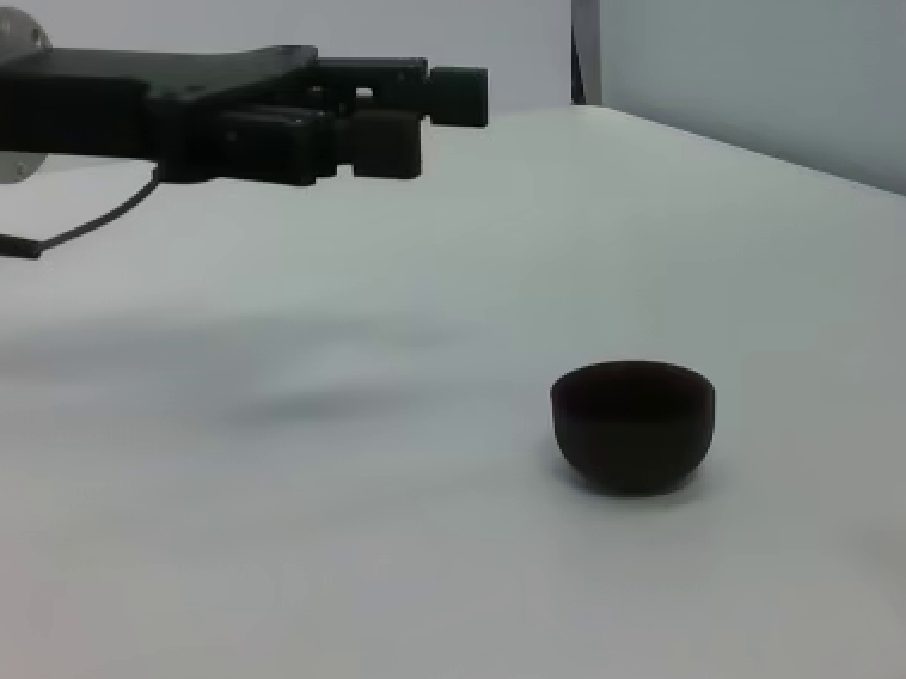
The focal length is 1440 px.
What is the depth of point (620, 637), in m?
0.370
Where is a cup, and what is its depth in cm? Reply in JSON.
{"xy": [634, 421], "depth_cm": 43.2}
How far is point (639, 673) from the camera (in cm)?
35.4
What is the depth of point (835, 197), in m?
0.784
